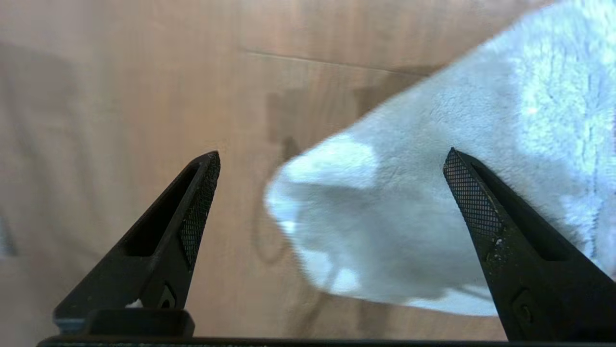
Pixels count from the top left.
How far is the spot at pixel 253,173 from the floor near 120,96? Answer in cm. 13.5 cm.
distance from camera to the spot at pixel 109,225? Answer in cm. 34.3 cm.
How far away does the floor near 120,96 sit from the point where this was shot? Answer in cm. 26.1 cm.
